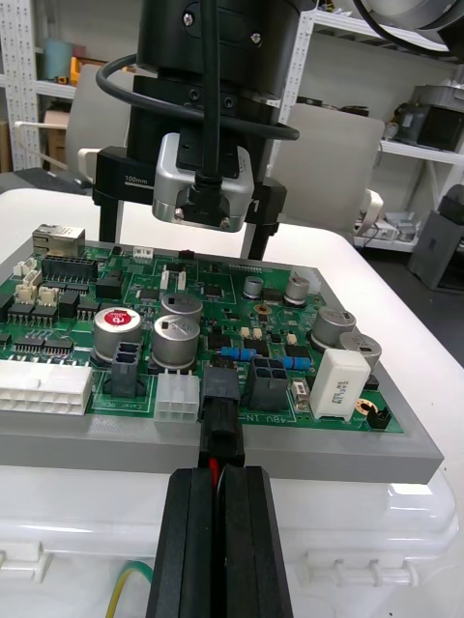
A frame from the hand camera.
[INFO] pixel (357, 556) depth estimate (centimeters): 15
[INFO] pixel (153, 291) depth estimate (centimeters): 20
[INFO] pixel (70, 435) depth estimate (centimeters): 11
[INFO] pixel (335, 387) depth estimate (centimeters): 13
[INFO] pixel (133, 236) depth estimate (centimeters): 64
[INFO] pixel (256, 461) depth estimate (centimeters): 12
